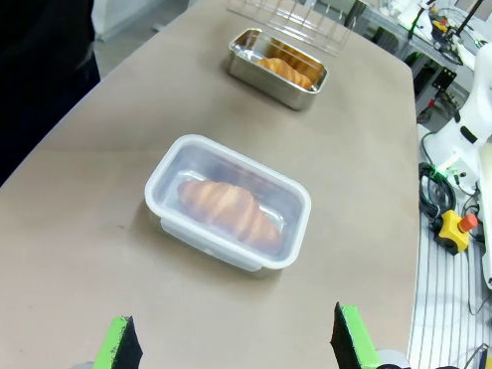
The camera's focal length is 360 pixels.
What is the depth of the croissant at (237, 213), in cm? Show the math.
True size ≈ 14.3 cm
Edges: (180, 185), (278, 233)
Size in the image = sqrt((278 - 180)^2 + (233 - 185)^2) = 109 px
Distance = focal length * true size / size in the image = 360 * 14.3 / 109 = 47.2 cm
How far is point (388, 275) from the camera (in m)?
0.515
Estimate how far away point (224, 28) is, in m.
0.743
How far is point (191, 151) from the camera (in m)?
0.470
